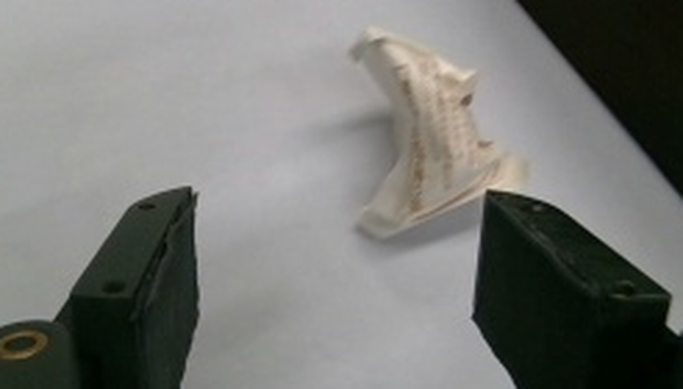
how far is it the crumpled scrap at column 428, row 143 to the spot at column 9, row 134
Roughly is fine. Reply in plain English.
Measured point to point, the crumpled scrap at column 428, row 143 and the spot at column 9, row 134 are 10 centimetres apart.
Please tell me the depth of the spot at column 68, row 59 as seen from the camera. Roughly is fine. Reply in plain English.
From where the picture was taken, the spot at column 68, row 59 is about 15 centimetres away.
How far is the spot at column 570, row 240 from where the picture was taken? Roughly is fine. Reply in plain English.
The camera depth at the spot at column 570, row 240 is 8 centimetres.
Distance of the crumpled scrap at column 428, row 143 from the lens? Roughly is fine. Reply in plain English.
Relative to the camera, the crumpled scrap at column 428, row 143 sits at a depth of 14 centimetres.
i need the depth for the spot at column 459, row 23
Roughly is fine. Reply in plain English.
Along the camera's viewing axis, the spot at column 459, row 23 is 19 centimetres out.
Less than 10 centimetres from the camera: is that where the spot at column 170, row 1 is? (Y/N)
N
